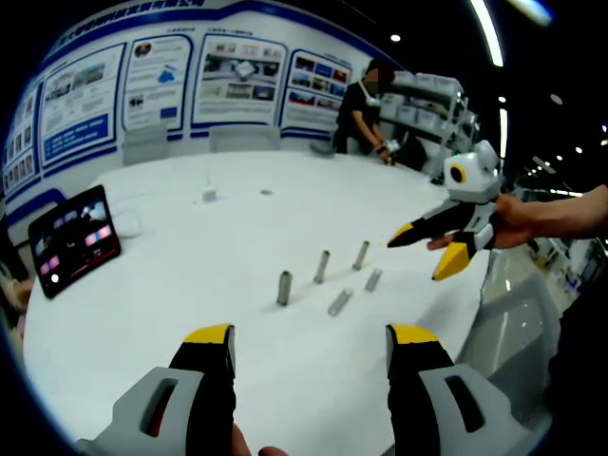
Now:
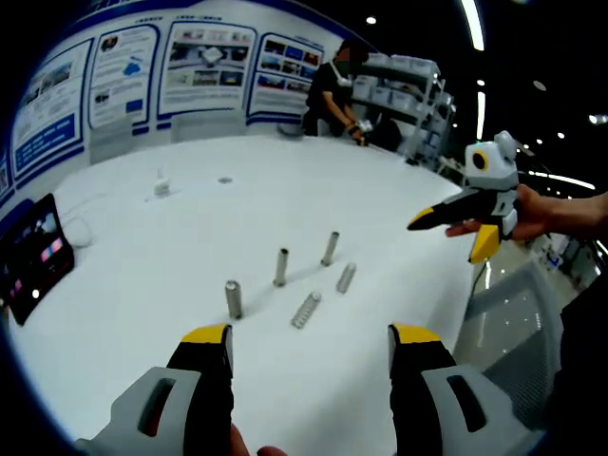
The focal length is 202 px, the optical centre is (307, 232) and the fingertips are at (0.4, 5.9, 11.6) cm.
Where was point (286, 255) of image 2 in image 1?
[328, 256]
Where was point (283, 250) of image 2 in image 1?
[326, 252]
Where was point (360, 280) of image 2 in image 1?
[385, 282]
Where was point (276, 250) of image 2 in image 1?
[319, 252]
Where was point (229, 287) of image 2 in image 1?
[283, 276]
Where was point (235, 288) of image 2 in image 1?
[288, 278]
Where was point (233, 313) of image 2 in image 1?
[280, 300]
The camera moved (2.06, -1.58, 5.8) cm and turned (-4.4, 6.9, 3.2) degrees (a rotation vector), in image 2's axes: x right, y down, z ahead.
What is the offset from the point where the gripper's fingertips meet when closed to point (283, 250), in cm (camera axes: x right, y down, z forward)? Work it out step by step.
In image 1: (326, 252)
Lens distortion: small
Corrected for the turn = (326, 252) rotated by (4.4, -6.9, -3.2) degrees = (302, 236)
Parallax in x = 302 - 283 = 19 px
Pixels from centre = 302 - 307 = -5 px
Depth = (focal length * move right - pixels from centre * move ahead) / parallax = (202 * 2.06 - (-5) * 5.8) / 19 = (416.12 - (-29)) / 19 = 445.12 / 19 = 23.4 cm
Right of the camera = (x - centre x) * depth / focal length = (283 - 307) * 23.4 / 202 = -2.8 cm
Down from the camera = (y - centre y) * depth / focal length = (250 - 232) * 23.4 / 202 = 2.1 cm
Offset = (right, down, depth) - fingertips = (-2.8, 2.1, 23.4) - (0.4, 5.9, 11.6) = (-3.2, -3.8, 11.8) cm
If I closed now, would that point be between the fingertips? no
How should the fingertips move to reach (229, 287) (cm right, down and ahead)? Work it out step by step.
In image 1: (283, 276)
Lens distortion: too large to triangulate
Depth: about 17.6 cm
Right of the camera: about -7.4 cm
Down from the camera: about 5.2 cm
Offset = (right, down, depth) - fingertips = (-7.4, 5.2, 17.6) - (0.4, 5.9, 11.6) = (-7.8, -0.7, 6.0) cm
If I closed now, would that point be between the fingertips? no
